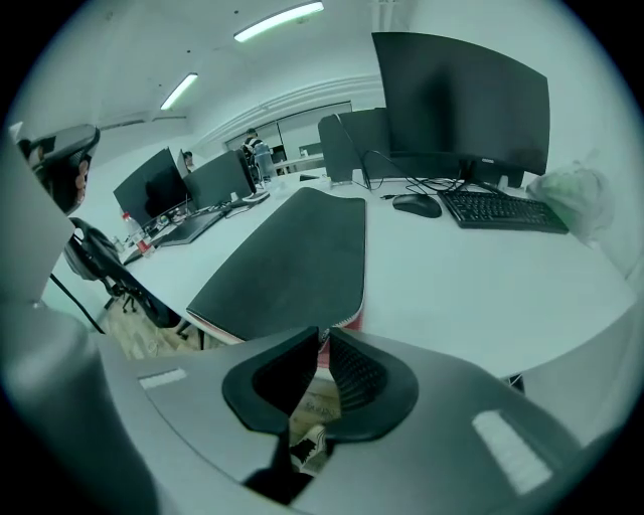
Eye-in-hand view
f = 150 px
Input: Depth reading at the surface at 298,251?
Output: 22.9 centimeters
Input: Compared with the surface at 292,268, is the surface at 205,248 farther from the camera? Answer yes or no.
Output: yes
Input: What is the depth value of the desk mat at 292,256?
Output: 22.0 centimeters
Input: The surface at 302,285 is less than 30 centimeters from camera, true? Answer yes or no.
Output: yes
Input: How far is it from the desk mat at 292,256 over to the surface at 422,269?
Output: 18.8 centimeters
